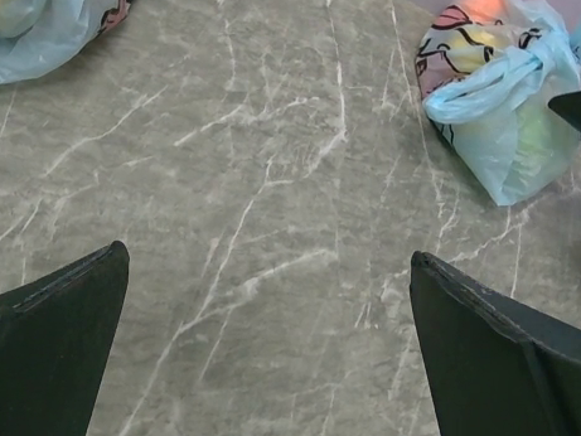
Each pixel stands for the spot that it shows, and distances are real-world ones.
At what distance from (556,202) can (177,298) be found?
20.32 inches

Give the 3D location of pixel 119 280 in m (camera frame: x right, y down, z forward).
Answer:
(-0.050, 0.018, 0.145)

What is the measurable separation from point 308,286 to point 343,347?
5.7 cm

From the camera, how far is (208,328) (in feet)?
1.18

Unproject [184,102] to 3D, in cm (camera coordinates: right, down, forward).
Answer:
(-9.1, -9.9, 42.1)

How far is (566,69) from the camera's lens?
517mm

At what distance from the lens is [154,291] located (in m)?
0.35

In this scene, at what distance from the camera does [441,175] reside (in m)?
0.55

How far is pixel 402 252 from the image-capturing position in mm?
477

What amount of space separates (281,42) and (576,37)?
32.6 centimetres

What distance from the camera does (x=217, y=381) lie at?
349 millimetres

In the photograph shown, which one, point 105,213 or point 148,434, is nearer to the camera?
point 148,434

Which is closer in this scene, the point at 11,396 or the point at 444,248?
the point at 11,396

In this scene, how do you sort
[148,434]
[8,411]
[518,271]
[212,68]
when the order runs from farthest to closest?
[518,271]
[212,68]
[148,434]
[8,411]

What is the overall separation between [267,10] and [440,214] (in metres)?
0.28

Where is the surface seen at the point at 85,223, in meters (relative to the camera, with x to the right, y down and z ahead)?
(-0.144, 0.004, 0.344)

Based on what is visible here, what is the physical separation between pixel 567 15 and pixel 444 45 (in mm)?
227

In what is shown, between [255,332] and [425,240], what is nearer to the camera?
[255,332]

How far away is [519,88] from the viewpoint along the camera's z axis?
1.591ft

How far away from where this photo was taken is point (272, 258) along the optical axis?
406 millimetres

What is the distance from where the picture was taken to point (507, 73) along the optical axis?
47.2 cm

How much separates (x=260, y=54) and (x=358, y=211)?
182 mm

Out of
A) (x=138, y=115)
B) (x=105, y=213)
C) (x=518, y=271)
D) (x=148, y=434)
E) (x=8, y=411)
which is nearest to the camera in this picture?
(x=8, y=411)
